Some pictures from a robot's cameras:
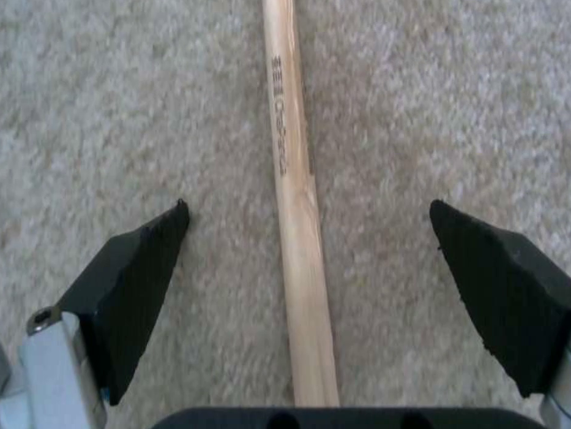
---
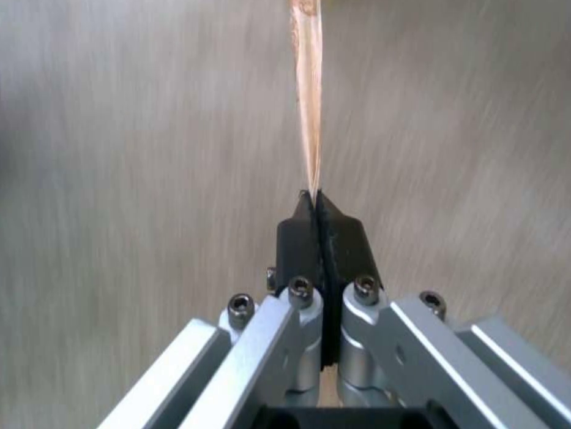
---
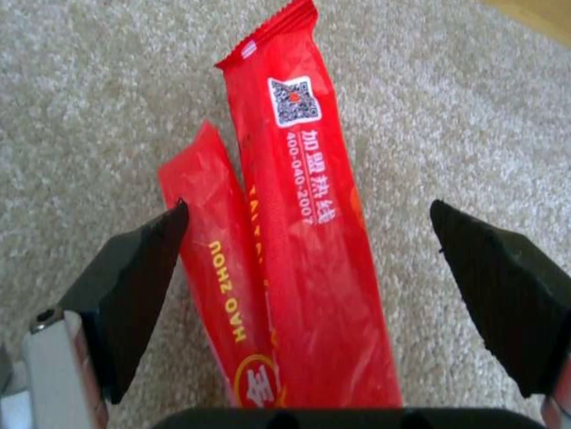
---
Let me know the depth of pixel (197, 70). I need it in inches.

About 7.1 inches

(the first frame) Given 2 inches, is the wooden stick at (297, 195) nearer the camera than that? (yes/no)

No

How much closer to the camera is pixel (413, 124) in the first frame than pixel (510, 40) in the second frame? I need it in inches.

8.6 inches

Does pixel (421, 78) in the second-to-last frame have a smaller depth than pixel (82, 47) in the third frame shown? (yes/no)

No

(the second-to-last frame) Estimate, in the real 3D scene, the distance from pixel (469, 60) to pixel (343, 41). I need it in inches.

About 5.7 inches

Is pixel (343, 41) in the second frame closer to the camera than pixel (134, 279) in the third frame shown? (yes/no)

No

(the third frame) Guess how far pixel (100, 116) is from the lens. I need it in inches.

About 6.1 inches

